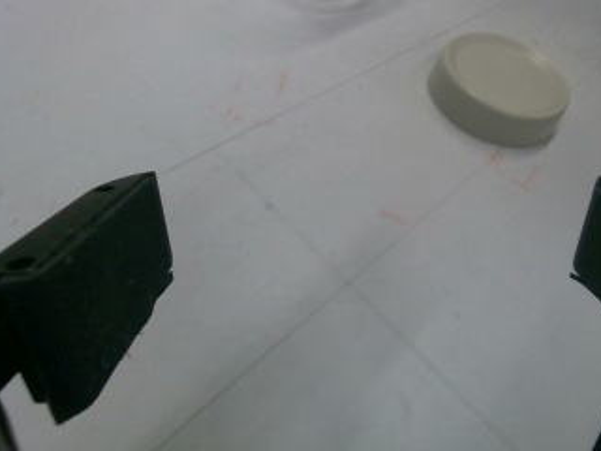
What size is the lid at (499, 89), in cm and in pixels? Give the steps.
Physical size ≈ 7.8 cm
Edge pixels: (438, 59), (559, 120)
Apparent size = √((559 - 438)² + (120 - 59)²) = 136 px
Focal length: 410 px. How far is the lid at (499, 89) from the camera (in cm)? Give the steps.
Distance from the camera = focal length × physical size / apparent size = 410 × 7.8 / 136 = 23.5 cm
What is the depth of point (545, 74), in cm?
25.0
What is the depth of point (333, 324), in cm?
15.9
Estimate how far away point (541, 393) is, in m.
0.160
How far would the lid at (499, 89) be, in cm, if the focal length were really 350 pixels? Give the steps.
Distance from the camera = focal length × physical size / apparent size = 350 × 7.8 / 136 = 20.1 cm
